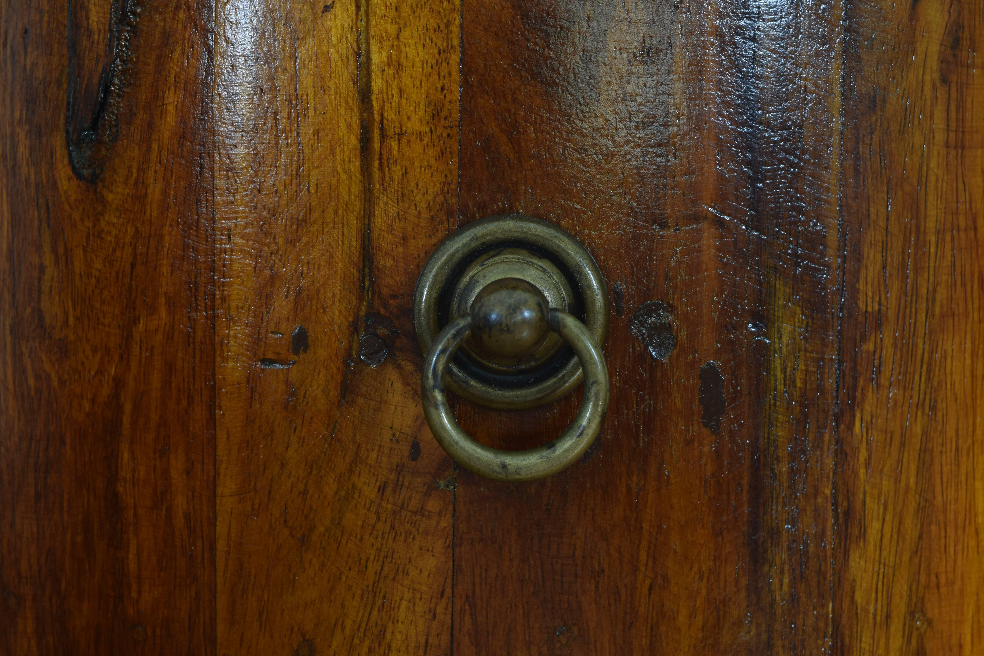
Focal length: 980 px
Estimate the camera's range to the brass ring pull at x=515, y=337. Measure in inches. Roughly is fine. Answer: approximately 9 in
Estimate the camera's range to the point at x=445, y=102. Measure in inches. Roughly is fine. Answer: approximately 10 in
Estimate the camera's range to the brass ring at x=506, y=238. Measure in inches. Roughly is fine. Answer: approximately 9 in
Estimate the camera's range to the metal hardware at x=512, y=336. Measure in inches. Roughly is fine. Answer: approximately 9 in
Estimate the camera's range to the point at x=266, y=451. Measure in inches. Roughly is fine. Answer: approximately 10 in
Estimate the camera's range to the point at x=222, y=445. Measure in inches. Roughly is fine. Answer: approximately 10 in
